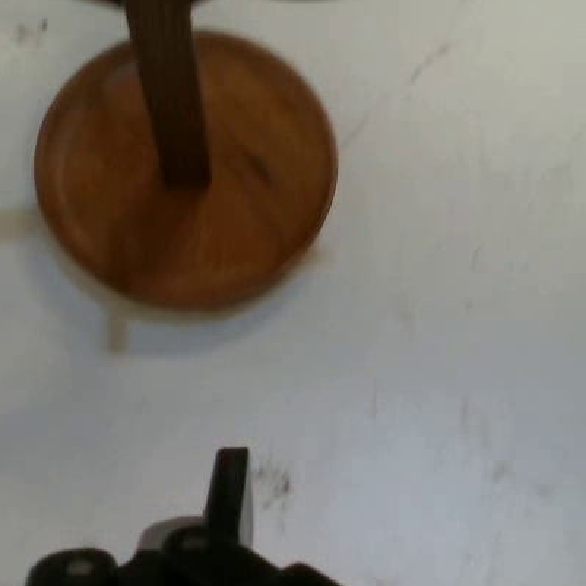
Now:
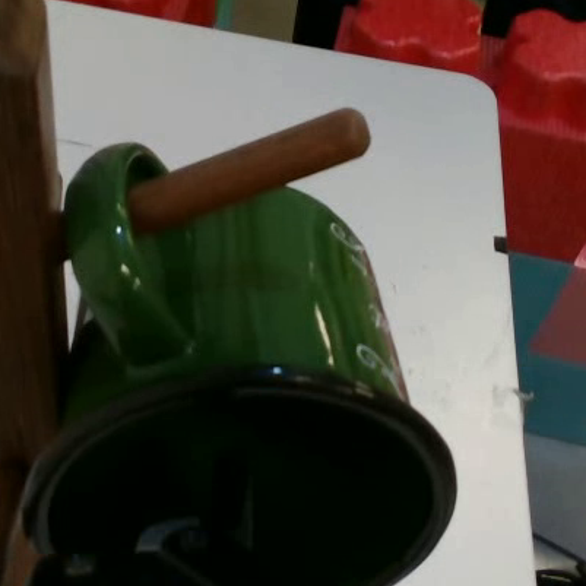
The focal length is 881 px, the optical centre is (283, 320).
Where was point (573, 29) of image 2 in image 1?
out of view
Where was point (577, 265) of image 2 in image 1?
out of view
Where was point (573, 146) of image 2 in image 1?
out of view
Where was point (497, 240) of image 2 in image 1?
out of view
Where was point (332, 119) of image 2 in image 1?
out of view
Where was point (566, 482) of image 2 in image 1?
out of view
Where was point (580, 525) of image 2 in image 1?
out of view
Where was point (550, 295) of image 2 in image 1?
out of view
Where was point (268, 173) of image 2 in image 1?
out of view
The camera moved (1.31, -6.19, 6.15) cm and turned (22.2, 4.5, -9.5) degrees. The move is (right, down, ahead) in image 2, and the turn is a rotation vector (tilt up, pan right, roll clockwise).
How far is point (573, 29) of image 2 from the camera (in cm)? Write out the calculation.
Match in image 1: out of view, so can't triangulate
Depth ≈ 83.4 cm
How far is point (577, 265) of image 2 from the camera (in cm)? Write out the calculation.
Match in image 1: out of view, so can't triangulate
Depth ≈ 89.5 cm
